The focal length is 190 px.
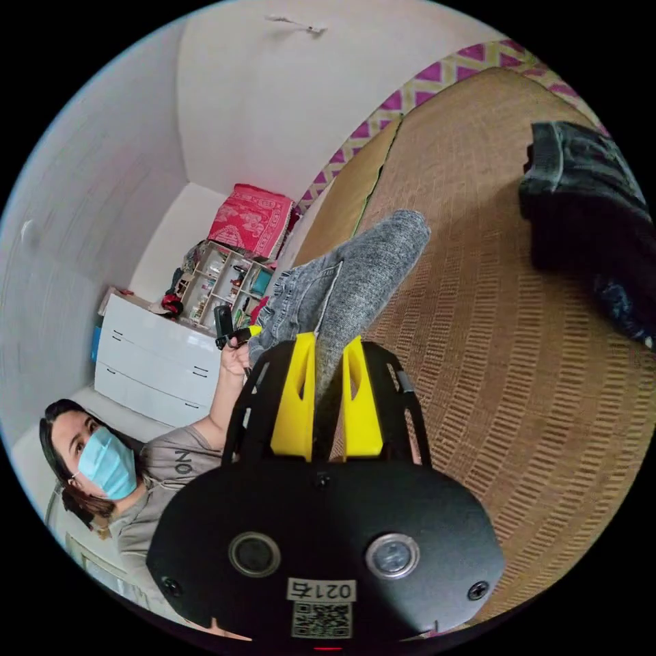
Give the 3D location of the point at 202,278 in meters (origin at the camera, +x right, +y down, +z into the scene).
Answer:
(-3.005, -1.354, 3.927)

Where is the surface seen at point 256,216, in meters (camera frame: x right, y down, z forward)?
(-1.540, -2.520, 3.517)

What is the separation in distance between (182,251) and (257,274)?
200.8 centimetres

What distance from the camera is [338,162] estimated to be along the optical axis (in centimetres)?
222.0

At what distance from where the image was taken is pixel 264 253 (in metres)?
3.77

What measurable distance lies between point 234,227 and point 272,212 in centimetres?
88.7

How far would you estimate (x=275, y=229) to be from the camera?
3.67 metres

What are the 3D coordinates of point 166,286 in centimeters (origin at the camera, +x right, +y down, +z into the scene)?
(-386.4, -115.8, 356.0)

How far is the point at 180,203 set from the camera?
3335mm

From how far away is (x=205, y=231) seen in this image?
3780mm

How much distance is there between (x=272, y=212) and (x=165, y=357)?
374.3 centimetres

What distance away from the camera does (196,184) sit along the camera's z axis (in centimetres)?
338.0

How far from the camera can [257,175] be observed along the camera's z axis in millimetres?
2957

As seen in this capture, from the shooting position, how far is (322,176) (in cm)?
263.1

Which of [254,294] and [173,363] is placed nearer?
[173,363]

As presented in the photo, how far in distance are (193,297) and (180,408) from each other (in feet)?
8.49

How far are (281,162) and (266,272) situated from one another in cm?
248.3

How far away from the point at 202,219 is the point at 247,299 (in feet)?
7.96

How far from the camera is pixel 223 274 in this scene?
13.399 feet
